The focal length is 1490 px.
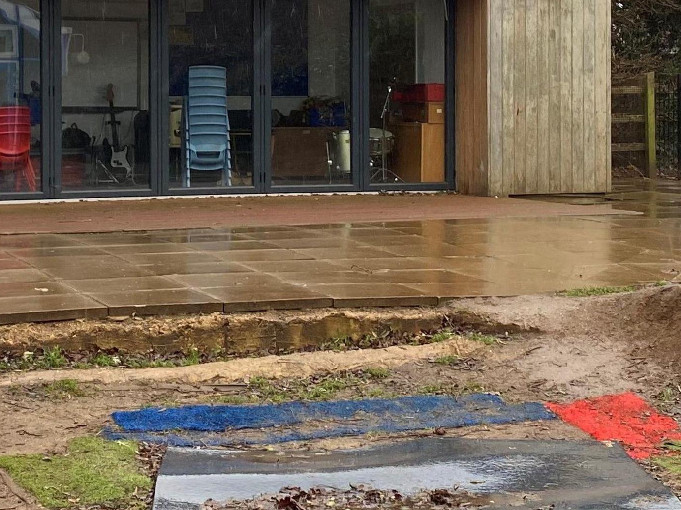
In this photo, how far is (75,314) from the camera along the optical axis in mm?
7055

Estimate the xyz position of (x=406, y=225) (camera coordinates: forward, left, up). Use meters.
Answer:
(11.67, -0.52, 0.24)

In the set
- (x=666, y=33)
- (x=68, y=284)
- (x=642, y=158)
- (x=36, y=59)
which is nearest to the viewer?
(x=68, y=284)

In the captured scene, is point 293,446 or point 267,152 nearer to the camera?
point 293,446

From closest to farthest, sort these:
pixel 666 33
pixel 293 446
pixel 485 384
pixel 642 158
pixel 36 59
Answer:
pixel 293 446 < pixel 485 384 < pixel 36 59 < pixel 642 158 < pixel 666 33

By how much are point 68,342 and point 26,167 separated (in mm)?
7304

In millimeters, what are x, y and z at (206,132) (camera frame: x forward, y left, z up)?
(14315, 1282, 1177)

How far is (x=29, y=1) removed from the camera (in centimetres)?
1372

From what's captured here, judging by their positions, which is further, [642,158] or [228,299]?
[642,158]

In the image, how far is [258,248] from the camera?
32.2 ft

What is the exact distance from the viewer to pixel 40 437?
17.9 feet

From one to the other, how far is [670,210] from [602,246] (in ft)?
12.1

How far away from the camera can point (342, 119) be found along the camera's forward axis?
14.8 meters

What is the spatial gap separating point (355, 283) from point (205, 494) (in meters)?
3.38

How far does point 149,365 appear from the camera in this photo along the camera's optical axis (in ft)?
22.2

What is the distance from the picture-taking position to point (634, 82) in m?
19.0

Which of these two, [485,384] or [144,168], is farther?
[144,168]

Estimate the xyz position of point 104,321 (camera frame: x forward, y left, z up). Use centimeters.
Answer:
(705, 111, -31)

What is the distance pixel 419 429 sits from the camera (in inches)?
224

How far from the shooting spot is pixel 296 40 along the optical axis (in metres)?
14.5

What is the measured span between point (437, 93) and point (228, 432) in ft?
32.1

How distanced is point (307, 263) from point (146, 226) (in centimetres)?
290

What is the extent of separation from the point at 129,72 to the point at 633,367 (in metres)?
8.33
